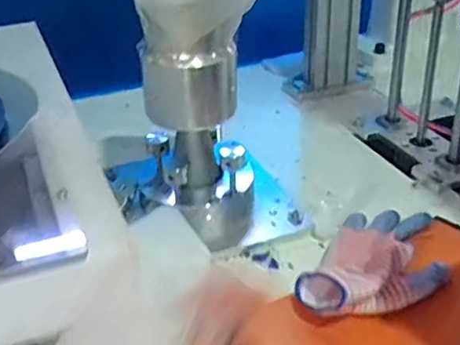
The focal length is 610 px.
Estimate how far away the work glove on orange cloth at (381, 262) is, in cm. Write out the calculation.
Endpoints: (295, 283), (450, 269)
Actual span ≈ 15.9 cm
Span in pixels = √((450 - 295)² + (283 - 269)²) = 156 px
Distance from the camera = focal length · actual span / span in pixels = 610 · 15.9 / 156 = 62.2 cm
